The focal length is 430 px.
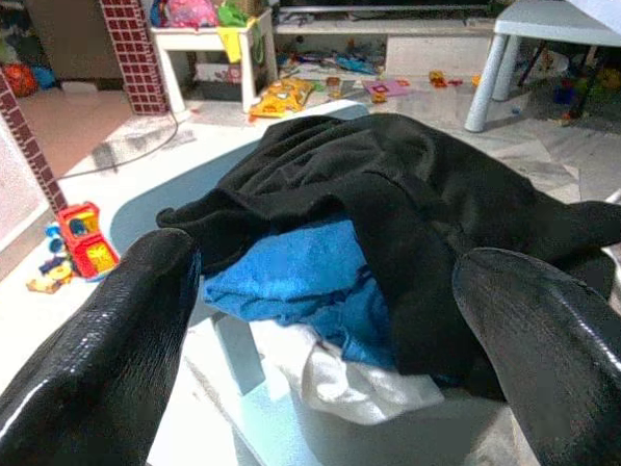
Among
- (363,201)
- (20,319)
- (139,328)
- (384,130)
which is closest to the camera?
(139,328)

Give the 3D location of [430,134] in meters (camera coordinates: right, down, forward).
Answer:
(0.099, -0.081, 0.353)

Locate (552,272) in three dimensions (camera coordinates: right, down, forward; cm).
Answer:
(4.5, 0.7, 7.8)

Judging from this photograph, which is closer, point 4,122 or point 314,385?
point 314,385

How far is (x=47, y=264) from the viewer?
1242 mm

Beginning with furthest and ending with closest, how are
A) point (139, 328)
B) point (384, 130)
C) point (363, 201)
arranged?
point (384, 130) > point (363, 201) > point (139, 328)

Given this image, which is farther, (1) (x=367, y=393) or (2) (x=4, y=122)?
(2) (x=4, y=122)

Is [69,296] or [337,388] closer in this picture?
[337,388]

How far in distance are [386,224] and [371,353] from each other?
0.281 feet

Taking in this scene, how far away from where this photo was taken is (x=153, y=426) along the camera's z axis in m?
0.076

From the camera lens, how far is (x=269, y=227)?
0.316 meters

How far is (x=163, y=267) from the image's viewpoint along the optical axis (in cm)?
7.8

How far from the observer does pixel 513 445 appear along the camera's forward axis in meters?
0.834

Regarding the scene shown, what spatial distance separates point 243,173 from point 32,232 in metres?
1.226

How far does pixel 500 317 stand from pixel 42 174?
1527 mm

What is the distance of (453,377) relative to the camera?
0.269 m

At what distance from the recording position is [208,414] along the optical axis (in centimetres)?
89.9

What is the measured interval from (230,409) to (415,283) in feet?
1.452

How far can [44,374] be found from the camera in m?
0.056

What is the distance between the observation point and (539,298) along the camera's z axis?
0.242 ft

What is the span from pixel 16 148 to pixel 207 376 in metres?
0.896

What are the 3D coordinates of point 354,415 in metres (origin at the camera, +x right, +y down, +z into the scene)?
(0.030, 0.126, 0.292)

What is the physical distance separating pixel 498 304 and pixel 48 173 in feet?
5.045
